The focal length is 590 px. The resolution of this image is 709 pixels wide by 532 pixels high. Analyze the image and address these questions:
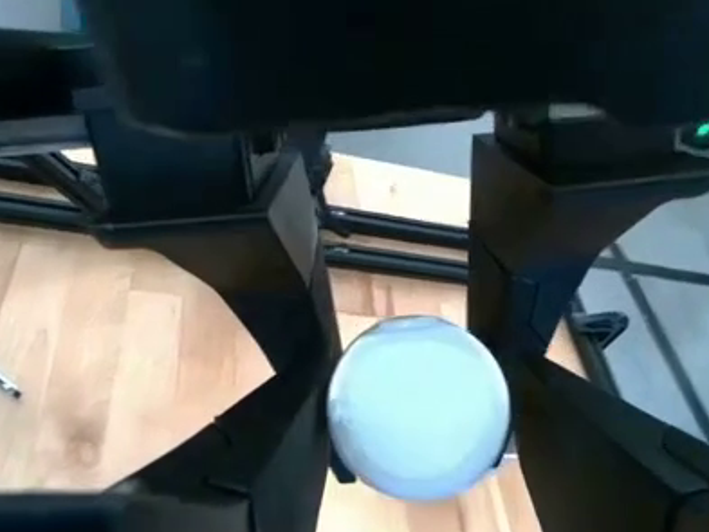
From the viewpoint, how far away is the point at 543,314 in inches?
4.37

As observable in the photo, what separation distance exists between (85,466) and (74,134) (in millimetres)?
392

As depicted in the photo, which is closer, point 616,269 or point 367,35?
point 367,35

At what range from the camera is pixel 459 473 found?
3.36 inches

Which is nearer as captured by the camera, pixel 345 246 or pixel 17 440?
pixel 17 440

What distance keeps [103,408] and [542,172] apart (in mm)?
439

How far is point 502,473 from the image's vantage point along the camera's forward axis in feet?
1.719

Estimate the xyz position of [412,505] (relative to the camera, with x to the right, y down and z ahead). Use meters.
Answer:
(0.048, 0.198, 0.478)

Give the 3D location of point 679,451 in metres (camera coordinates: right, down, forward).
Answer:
(0.037, 0.021, 0.066)

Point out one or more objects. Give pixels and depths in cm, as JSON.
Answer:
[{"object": "white cap", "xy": [421, 408], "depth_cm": 8.6}]

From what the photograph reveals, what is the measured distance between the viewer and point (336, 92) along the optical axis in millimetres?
40

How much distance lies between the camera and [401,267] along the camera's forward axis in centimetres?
63.5

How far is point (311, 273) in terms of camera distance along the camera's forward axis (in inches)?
4.33

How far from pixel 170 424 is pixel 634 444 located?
0.442m

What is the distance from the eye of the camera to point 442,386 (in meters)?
0.086

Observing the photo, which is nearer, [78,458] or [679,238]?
[78,458]

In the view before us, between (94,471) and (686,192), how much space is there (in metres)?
0.439

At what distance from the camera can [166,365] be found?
0.491 meters
